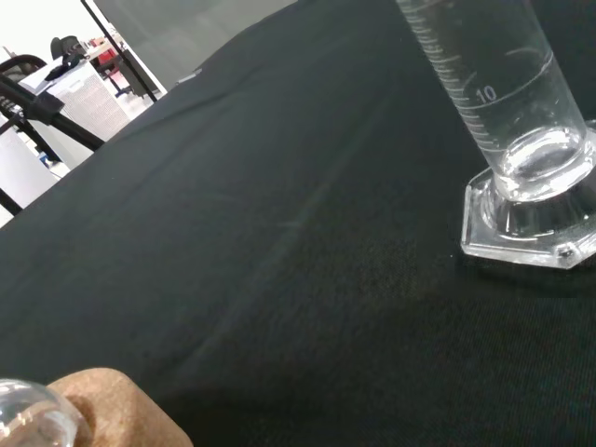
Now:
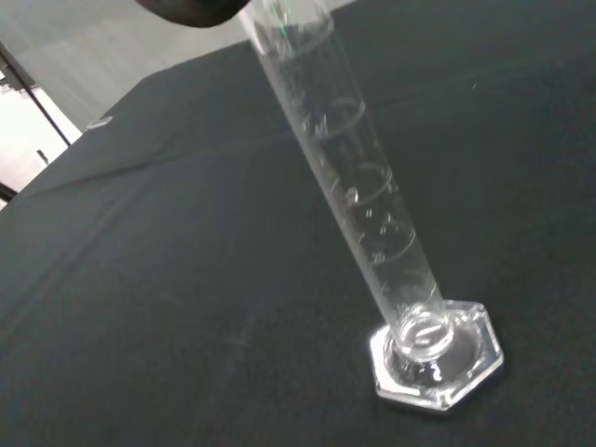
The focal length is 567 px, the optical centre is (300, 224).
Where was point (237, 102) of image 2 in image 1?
[324, 28]
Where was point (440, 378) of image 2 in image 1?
[564, 223]
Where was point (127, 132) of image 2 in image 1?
[213, 77]
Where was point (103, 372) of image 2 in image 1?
[144, 272]
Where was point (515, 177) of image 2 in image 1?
out of view
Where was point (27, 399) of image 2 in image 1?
[66, 303]
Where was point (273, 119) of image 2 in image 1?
[361, 31]
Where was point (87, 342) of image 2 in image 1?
[135, 247]
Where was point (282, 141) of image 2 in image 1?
[369, 45]
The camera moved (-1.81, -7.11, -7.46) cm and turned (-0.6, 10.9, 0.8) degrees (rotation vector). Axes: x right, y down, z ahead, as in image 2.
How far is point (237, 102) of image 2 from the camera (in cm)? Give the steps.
Match in image 1: (324, 28)
Lens distortion: small
Without the rotation = (324, 28) rotated by (0.6, -10.9, -0.8) degrees = (213, 20)
Shift in y = 20 - 102 = -82 px
Pixels from centre = 20 - 224 = -204 px
Depth = (focal length × move down - pixels from centre × move ahead) / shift = (567 × (-7.11) - (-204) × (-7.46)) / (-82) = (-4031.37 - 1521.84) / (-82) = -5553.21 / (-82) = 67.7 cm
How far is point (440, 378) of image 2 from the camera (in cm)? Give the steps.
Match in image 1: (564, 223)
Lens distortion: small
Without the rotation = (564, 223) rotated by (0.6, -10.9, -0.8) degrees = (442, 215)
Shift in y = 215 - 378 = -163 px
Pixels from centre = 215 - 224 = -9 px
Depth = (focal length × move down - pixels from centre × move ahead) / shift = (567 × (-7.11) - (-9) × (-7.46)) / (-163) = (-4031.37 - 67.14) / (-163) = -4098.51 / (-163) = 25.1 cm
